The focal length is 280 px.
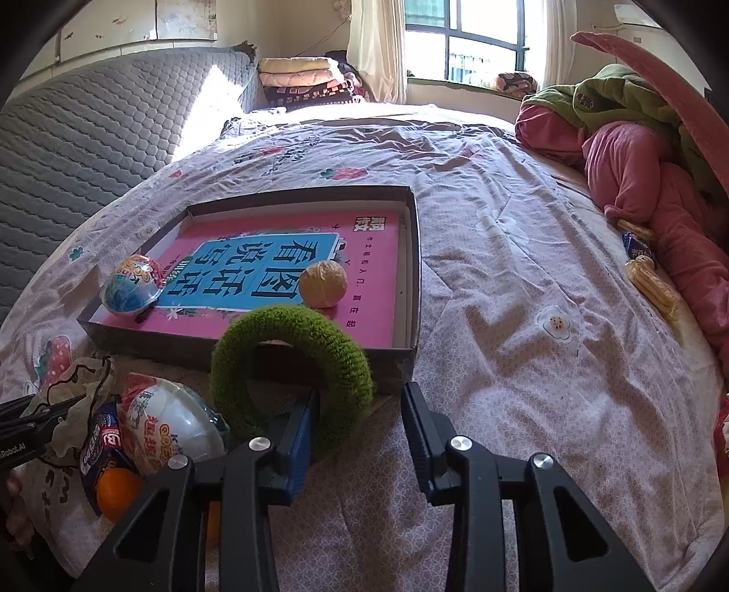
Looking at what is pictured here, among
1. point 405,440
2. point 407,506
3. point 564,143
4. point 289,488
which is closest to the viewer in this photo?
point 289,488

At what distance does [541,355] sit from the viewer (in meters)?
0.16

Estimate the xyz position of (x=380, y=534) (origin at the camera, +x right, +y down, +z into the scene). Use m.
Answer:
(0.008, 0.093, 0.095)

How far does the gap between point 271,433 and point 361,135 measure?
683mm

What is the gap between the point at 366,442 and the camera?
129mm

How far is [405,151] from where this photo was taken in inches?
18.93

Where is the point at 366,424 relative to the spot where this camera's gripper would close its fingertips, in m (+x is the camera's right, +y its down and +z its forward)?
(0.001, 0.018, 0.008)

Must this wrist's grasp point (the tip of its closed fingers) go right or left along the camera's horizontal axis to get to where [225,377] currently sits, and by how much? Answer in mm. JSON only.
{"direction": "left", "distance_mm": 64}

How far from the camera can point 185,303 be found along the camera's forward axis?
206mm

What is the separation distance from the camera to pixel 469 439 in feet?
0.25

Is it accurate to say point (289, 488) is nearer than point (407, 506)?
Yes

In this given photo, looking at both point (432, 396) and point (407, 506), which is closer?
point (407, 506)

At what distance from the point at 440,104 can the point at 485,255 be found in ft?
8.80

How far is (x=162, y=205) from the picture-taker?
1.210 ft

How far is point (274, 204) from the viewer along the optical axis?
0.31 m

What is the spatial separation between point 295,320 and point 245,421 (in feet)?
0.18

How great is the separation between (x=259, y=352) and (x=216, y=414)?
0.128 ft

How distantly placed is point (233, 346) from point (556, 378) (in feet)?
0.62

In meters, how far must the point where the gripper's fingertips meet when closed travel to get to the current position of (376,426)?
0.02

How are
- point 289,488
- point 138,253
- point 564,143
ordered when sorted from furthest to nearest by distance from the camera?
point 564,143 > point 138,253 > point 289,488

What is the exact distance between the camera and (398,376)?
0.448ft

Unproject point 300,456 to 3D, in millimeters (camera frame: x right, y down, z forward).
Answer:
(-19, 43, 80)

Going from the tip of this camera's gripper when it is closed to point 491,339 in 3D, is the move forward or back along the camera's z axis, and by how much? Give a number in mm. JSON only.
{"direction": "forward", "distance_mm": 44}

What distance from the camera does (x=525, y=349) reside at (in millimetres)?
167

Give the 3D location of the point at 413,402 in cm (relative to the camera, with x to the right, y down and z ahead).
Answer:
(1.9, 3.2, 10.2)

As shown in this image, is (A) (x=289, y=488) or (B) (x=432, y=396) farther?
(B) (x=432, y=396)

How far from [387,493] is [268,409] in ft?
0.26
